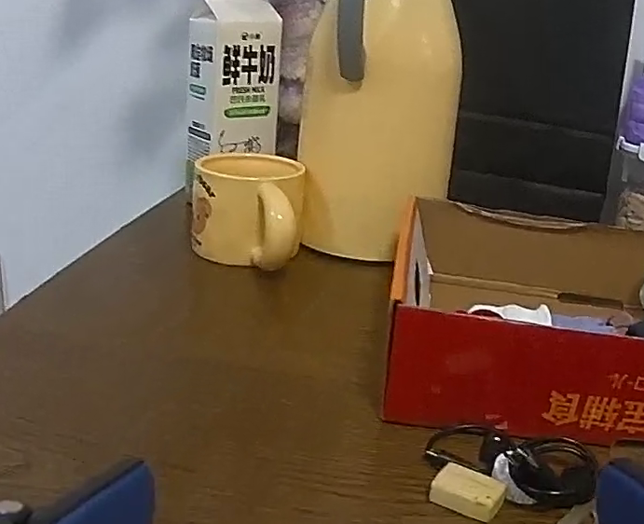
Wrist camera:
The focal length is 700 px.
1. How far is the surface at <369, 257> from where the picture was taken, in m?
0.599
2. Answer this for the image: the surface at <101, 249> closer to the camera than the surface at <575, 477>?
no
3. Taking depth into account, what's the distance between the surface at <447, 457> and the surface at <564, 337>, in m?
0.084
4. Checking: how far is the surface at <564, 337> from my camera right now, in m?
0.331
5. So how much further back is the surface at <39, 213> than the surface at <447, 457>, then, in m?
0.617
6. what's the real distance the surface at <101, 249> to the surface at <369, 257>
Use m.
0.236
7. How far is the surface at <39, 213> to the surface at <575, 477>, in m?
0.849
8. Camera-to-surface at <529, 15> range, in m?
0.646
